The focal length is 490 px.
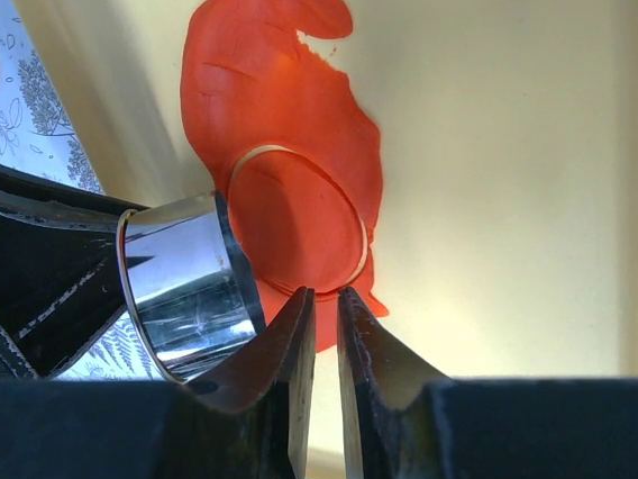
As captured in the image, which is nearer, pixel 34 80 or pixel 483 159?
pixel 483 159

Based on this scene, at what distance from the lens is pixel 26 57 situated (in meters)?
0.234

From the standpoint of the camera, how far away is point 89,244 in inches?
7.00

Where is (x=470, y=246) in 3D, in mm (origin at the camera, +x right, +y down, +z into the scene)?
(54, 3, 173)

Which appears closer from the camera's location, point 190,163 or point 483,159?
point 483,159

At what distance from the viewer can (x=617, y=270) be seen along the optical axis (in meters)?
0.153

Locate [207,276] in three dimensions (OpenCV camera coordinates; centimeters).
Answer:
(-3.8, 1.2, 16.6)

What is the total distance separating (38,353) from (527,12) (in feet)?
0.613

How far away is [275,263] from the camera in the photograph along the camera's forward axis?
217mm

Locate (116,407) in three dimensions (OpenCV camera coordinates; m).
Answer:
(-0.014, 0.012, 0.033)

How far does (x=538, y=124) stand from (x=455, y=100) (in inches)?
1.01

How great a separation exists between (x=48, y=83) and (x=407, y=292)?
0.649 ft

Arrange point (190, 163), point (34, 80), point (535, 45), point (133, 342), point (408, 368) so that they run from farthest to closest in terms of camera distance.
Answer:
point (133, 342)
point (34, 80)
point (190, 163)
point (535, 45)
point (408, 368)

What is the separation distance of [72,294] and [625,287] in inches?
7.47

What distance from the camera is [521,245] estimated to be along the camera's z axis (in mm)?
164

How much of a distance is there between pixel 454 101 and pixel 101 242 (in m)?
0.134

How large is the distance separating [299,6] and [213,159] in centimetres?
7.4

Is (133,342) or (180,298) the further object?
(133,342)

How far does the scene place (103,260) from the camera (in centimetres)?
18.4

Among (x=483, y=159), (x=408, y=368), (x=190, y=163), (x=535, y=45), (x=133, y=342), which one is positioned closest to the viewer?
(x=408, y=368)

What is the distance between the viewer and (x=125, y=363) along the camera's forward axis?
1.124 ft

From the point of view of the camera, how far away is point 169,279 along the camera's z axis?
6.60 inches

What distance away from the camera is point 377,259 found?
0.194 m
